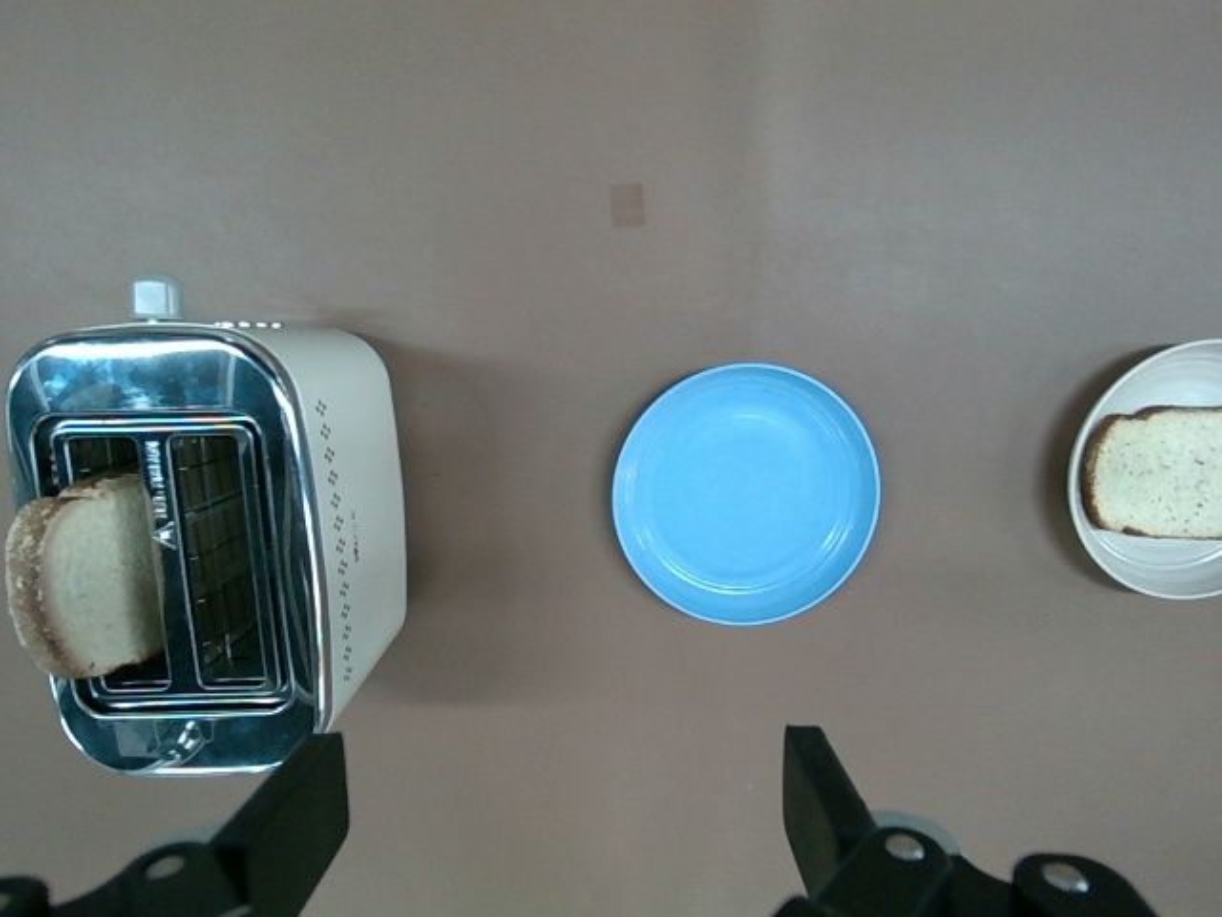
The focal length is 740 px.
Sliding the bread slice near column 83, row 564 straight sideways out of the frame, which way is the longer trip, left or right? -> right
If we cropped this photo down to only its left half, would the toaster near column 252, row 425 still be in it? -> yes
